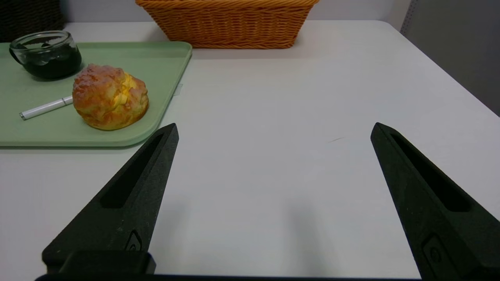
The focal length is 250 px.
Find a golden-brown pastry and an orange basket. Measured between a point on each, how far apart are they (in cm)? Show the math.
Golden-brown pastry: at (110, 93), depth: about 26.1 cm
Orange basket: at (212, 24), depth: about 41.8 cm
Gap across the image: about 16.6 cm
Depth gap = 41.8 - 26.1 = 15.7 cm
Total distance = sqrt(gap across the image^2 + depth gap^2) = sqrt(16.6^2 + 15.7^2) = 22.8 cm
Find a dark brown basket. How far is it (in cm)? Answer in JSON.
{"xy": [28, 16], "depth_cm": 45.2}
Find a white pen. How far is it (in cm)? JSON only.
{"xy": [63, 102], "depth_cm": 31.9}
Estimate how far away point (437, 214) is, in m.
0.071
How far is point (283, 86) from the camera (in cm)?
35.6
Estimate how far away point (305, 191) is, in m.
0.223
